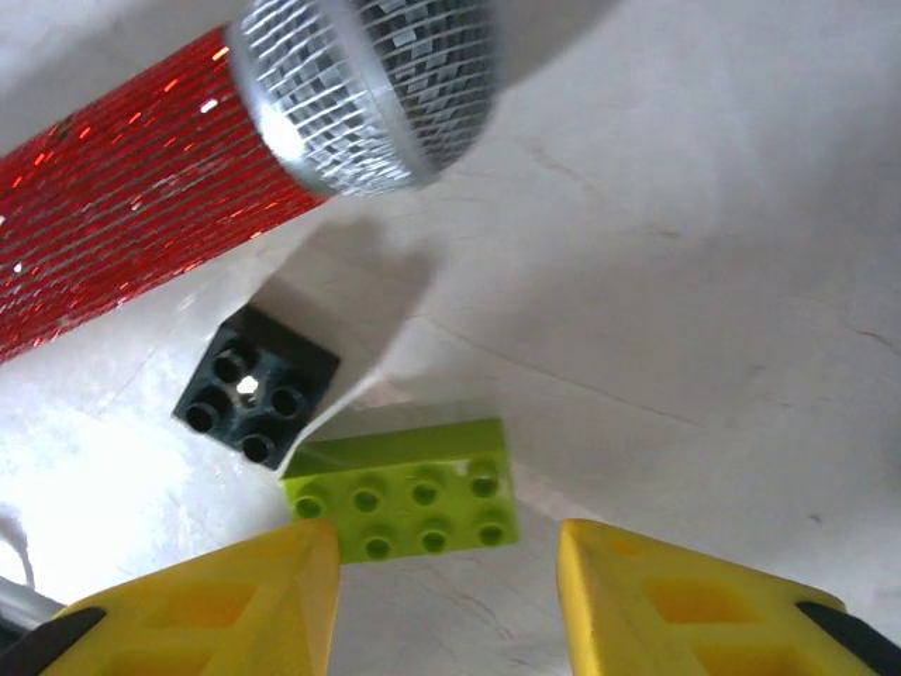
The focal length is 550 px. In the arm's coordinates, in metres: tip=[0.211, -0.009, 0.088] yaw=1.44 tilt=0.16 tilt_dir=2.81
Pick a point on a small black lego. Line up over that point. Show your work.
Small black lego: pixel (258, 386)
Going straight down, the gripper lands at: (436, 386)
Gap right in the image ≈ -0.046 m
Gap up in the image ≈ 0.008 m
Image right, in the arm's axes = (cos(yaw), sin(yaw)) = (cos(1.44), sin(1.44)) = (0.130, 0.991)
Image up, in the arm's axes = (-sin(yaw), cos(yaw)) = (-0.991, 0.130)
Move = gap right × image right + gap up × image up = -0.046 × (0.130, 0.991) + 0.008 × (-0.991, 0.130) = (-0.014, -0.045) m
Target = tip + move = (0.211, -0.009) + (-0.014, -0.045) = (0.197, -0.054) m
Length of the move = √((-0.014)² + (-0.045)²) = 0.047 m
Lined up before moving (within 0.02 m)? 0.047 ≥ 0.02, so no
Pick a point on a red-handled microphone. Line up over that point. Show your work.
Red-handled microphone: pixel (307, 102)
Going straight down, the gripper lands at: (436, 386)
Gap right in the image ≈ -0.023 m
Gap up in the image ≈ 0.073 m
Image right, in the arm's axes = (cos(yaw), sin(yaw)) = (cos(1.44), sin(1.44)) = (0.130, 0.991)
Image up, in the arm's axes = (-sin(yaw), cos(yaw)) = (-0.991, 0.130)
Move = gap right × image right + gap up × image up = -0.023 × (0.130, 0.991) + 0.073 × (-0.991, 0.130) = (-0.075, -0.013) m
Target = tip + move = (0.211, -0.009) + (-0.075, -0.013) = (0.136, -0.022) m
Length of the move = √((-0.075)² + (-0.013)²) = 0.076 m
Lined up before moving (within 0.02 m)? 0.076 ≥ 0.02, so no
